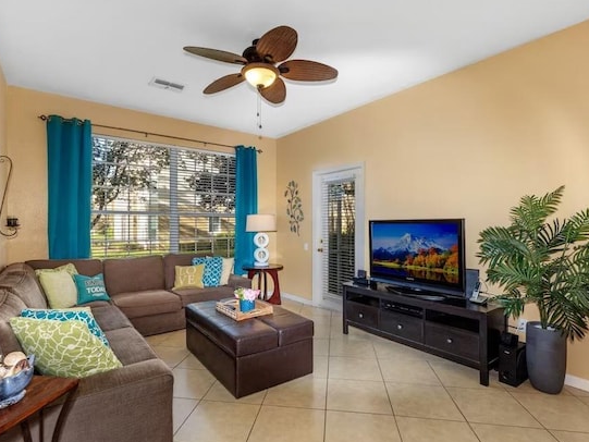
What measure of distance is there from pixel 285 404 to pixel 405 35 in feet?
9.94

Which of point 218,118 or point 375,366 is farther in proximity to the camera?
point 218,118

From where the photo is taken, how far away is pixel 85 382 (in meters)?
1.56

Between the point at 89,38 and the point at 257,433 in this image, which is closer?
the point at 257,433

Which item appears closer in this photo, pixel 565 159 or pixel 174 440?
pixel 174 440

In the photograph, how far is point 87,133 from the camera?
4.13 meters

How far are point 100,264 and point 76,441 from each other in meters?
2.95

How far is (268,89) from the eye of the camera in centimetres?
281

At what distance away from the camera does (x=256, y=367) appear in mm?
2560

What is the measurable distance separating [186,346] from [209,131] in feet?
10.8

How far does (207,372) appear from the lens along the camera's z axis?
290 centimetres

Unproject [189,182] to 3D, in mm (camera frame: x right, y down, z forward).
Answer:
(-1617, -598, 5169)

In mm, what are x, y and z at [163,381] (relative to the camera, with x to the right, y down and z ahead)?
(-657, 804, 1682)

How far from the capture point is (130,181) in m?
4.63

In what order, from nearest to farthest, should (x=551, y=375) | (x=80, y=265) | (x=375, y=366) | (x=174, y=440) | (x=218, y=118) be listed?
(x=174, y=440)
(x=551, y=375)
(x=375, y=366)
(x=80, y=265)
(x=218, y=118)

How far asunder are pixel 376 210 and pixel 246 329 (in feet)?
7.74

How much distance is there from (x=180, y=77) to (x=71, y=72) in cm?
110

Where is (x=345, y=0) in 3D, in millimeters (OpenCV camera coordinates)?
(355, -1544, 2367)

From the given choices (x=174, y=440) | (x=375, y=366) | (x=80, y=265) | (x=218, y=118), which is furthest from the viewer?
(x=218, y=118)

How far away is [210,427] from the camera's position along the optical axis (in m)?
2.16

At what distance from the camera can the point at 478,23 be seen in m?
2.65

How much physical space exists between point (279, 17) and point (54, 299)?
10.9ft

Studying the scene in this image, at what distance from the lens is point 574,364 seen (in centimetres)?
274
